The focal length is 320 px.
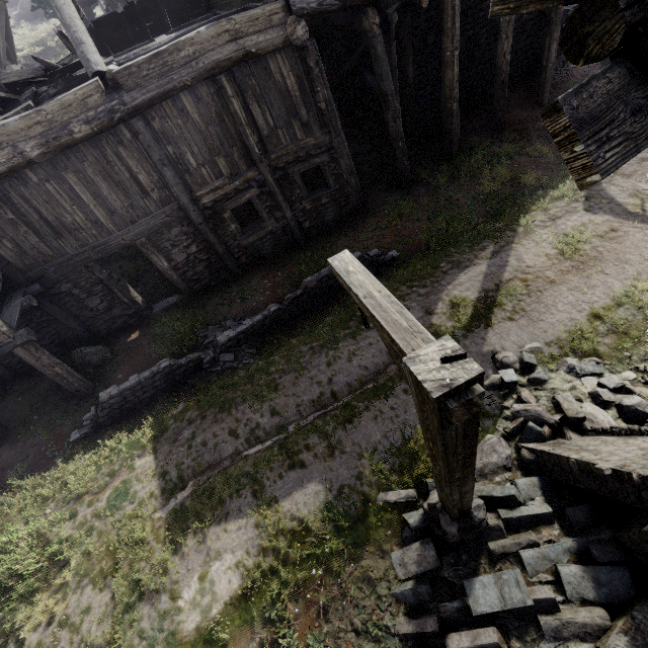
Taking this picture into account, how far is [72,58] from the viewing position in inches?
377

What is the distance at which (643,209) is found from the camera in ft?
27.6

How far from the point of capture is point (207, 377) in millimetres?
8375

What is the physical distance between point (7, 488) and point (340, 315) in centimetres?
874

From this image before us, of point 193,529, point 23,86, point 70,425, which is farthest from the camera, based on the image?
point 23,86

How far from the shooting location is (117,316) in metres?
10.2

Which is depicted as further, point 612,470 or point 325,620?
point 325,620

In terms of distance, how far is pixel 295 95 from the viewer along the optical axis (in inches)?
345

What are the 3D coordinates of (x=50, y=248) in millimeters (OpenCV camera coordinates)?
(-7165, -1973, 8477)

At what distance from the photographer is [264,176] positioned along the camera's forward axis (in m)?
9.65

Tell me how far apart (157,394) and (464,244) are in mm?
9262

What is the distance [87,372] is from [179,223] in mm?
5056

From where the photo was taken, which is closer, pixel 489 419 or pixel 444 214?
pixel 489 419

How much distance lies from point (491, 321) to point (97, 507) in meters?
9.17

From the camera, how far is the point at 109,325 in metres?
10.3

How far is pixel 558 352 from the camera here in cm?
648

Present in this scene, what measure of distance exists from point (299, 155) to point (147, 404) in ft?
26.9

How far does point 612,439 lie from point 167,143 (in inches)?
432

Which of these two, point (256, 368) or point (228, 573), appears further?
point (256, 368)

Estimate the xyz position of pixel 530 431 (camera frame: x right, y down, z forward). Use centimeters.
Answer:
(347, 182, 546)

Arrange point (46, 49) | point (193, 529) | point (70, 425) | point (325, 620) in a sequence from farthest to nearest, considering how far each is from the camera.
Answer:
point (46, 49) → point (70, 425) → point (193, 529) → point (325, 620)

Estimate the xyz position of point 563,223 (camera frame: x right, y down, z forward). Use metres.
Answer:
(6.50, -2.74, 8.80)

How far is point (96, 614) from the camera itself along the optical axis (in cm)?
537
